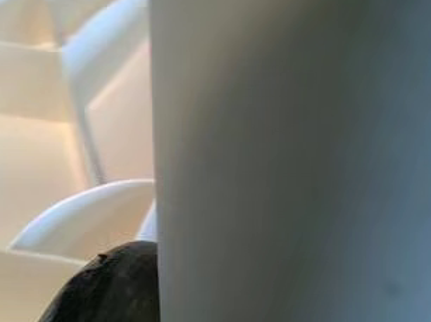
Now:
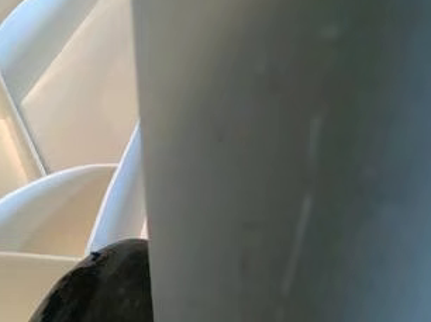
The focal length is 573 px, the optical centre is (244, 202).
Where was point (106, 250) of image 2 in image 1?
on the gripper
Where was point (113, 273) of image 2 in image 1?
on the gripper
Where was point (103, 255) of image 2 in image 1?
on the gripper
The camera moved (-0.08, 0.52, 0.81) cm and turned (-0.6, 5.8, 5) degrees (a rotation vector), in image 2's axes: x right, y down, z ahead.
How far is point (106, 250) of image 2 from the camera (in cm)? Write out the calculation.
Match in image 1: it moves with the camera, so can't triangulate
Estimated depth ≈ 8.0 cm
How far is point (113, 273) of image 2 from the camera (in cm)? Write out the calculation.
Match in image 1: it moves with the camera, so can't triangulate
Estimated depth ≈ 7.3 cm
